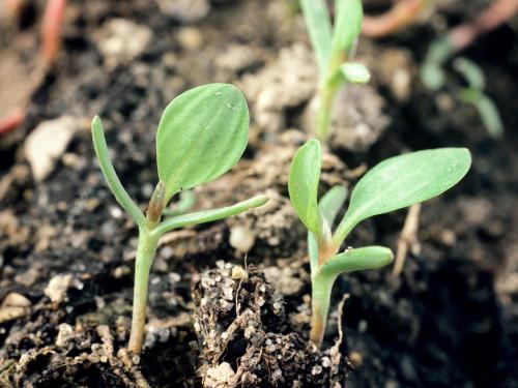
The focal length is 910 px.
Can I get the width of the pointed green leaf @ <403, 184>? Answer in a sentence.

For the pointed green leaf @ <403, 184>, the width is 0.3 in.

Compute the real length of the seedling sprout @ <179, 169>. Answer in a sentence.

The span of the seedling sprout @ <179, 169> along its longest direction is 1.5 in.

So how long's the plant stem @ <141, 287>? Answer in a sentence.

The longest side of the plant stem @ <141, 287> is approximately 0.7 in.

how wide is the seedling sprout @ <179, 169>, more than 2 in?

No

